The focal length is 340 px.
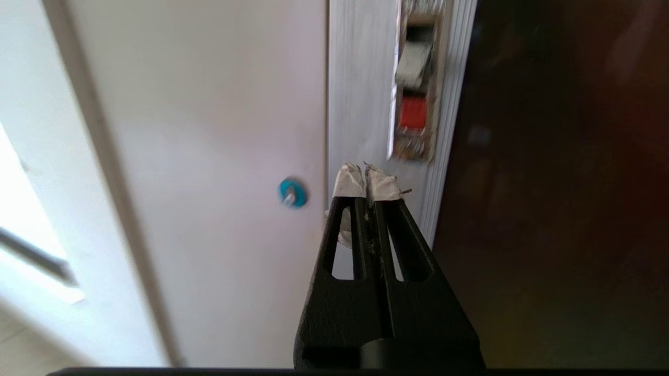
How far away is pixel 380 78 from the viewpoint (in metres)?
0.353

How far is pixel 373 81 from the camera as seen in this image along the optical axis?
35.7 cm
